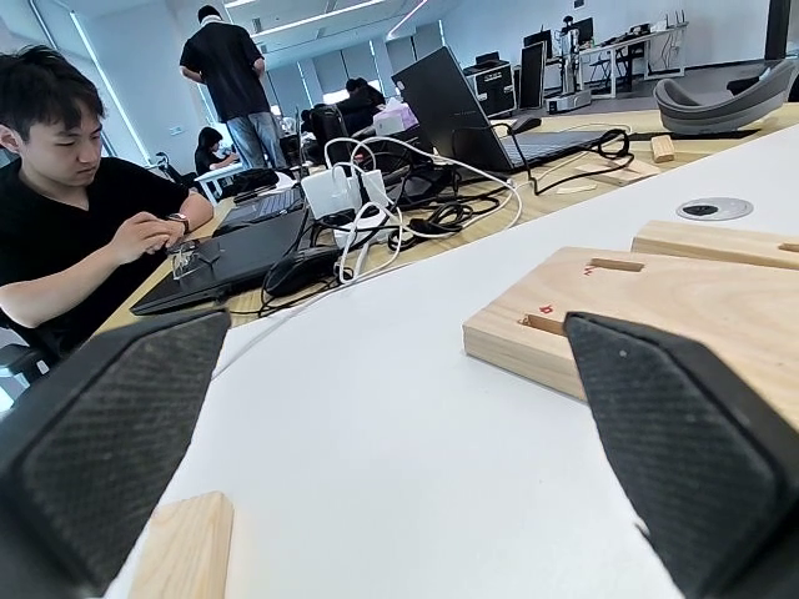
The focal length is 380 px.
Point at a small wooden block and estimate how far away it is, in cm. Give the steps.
Location: (187, 548)
Edges: (146, 542), (229, 551)
Span in the image = √((229 − 146)² + (551 − 542)²) = 83 px
Actual span ≈ 4.0 cm
Depth = focal length × actual span / span in the image = 380 × 4.0 / 83 = 18.3 cm
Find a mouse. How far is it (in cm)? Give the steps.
Location: (306, 267)
Edges: (264, 286), (340, 250)
Span in the image = √((340 − 264)² + (286 − 250)²) = 84 px
Actual span ≈ 10.8 cm
Depth = focal length × actual span / span in the image = 380 × 10.8 / 84 = 48.9 cm
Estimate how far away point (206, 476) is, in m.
0.243
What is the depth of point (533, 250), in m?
0.395
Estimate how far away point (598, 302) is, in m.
0.246
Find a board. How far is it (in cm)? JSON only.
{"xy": [737, 308], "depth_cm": 20.7}
